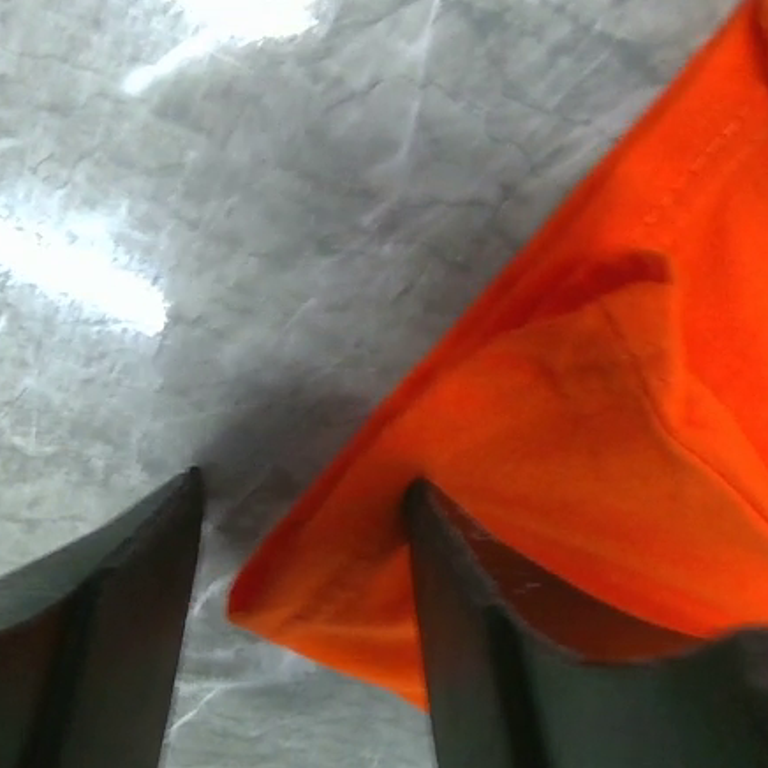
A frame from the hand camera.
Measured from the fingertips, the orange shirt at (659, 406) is 0.075 meters away.
